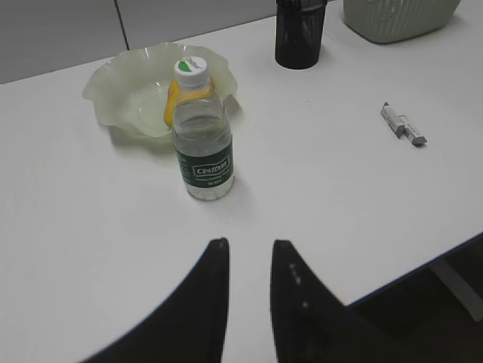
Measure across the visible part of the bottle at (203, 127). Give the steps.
True size: about 5.9 cm
Opposite edges: (172, 133), (229, 123)
Size in the image = sqrt((229 - 172)^2 + (133 - 123)^2) = 58 px
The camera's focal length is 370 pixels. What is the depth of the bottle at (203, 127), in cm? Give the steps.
Depth = focal length * true size / size in the image = 370 * 5.9 / 58 = 37.6 cm
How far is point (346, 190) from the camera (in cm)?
45.0
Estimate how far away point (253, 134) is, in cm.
52.5
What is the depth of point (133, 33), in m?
0.68
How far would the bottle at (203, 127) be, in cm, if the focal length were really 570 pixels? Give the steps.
Depth = focal length * true size / size in the image = 570 * 5.9 / 58 = 58.0 cm
